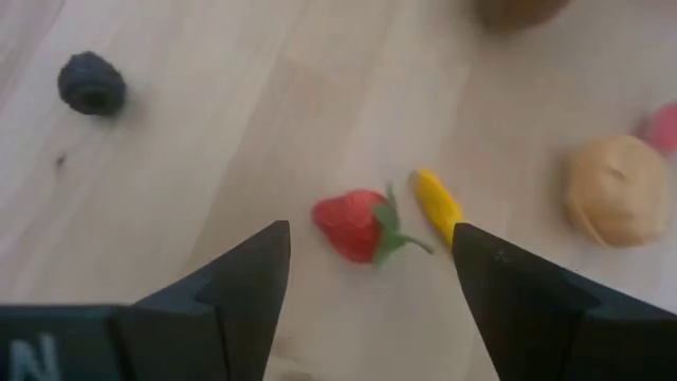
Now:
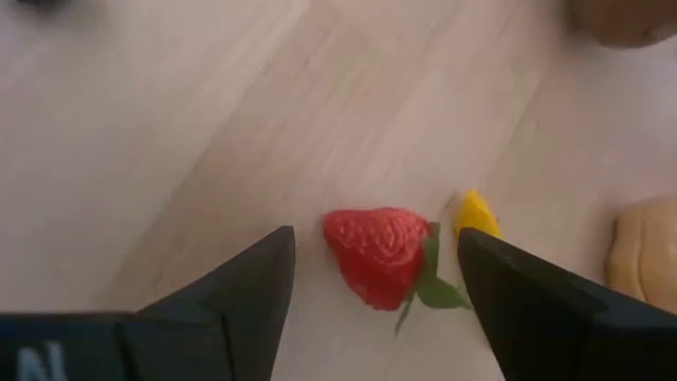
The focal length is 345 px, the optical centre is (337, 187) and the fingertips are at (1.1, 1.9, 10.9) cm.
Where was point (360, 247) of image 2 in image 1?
[339, 223]
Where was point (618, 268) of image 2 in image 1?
[572, 207]
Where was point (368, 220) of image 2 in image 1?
[342, 204]
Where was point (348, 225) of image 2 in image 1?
[329, 210]
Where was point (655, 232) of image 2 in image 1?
[590, 168]
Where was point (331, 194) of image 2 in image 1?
[319, 186]
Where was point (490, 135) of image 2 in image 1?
[434, 122]
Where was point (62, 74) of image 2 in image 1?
[129, 151]
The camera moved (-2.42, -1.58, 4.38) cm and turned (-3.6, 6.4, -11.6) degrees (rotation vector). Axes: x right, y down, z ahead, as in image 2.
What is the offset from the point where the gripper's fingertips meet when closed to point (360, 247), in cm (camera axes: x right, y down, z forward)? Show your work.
In image 1: (339, 223)
Lens distortion: small
Without the rotation = (339, 223) rotated by (3.6, -6.4, 11.6) degrees = (296, 197)
Parallax in x = 296 - 360 = -64 px
Pixels from centre = 296 - 337 = -41 px
Depth = (focal length * move right - pixels from centre * move ahead) / parallax = (345 * (-2.42) - (-41) * 4.38) / (-64) = (-834.9 - (-179.58)) / (-64) = -655.32 / (-64) = 10.2 cm
Right of the camera = (x - centre x) * depth / focal length = (360 - 337) * 10.2 / 345 = 0.7 cm
Down from the camera = (y - centre y) * depth / focal length = (247 - 187) * 10.2 / 345 = 1.8 cm
From the fingertips = (right, down, depth) - fingertips = (0.7, 1.8, 10.2) - (1.1, 1.9, 10.9) = (-0.4, -0.1, -0.7) cm
Would closing now pinch that exact spot? yes
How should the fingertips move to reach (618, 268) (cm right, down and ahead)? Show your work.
In image 1: (572, 207)
Lens distortion: small
Without the rotation = (572, 207) rotated by (3.6, -6.4, 11.6) degrees = (513, 225)
Parallax in x = 513 - 618 = -105 px
Pixels from centre = 513 - 337 = 176 px
Depth = (focal length * move right - pixels from centre * move ahead) / parallax = (345 * (-2.42) - 176 * 4.38) / (-105) = (-834.9 - 770.88) / (-105) = -1605.78 / (-105) = 15.3 cm
Right of the camera = (x - centre x) * depth / focal length = (618 - 337) * 15.3 / 345 = 12.5 cm
Down from the camera = (y - centre y) * depth / focal length = (268 - 187) * 15.3 / 345 = 3.6 cm
From the fingertips = (right, down, depth) - fingertips = (12.5, 3.6, 15.3) - (1.1, 1.9, 10.9) = (11.4, 1.7, 4.4) cm
Would closing now pinch that exact spot? no
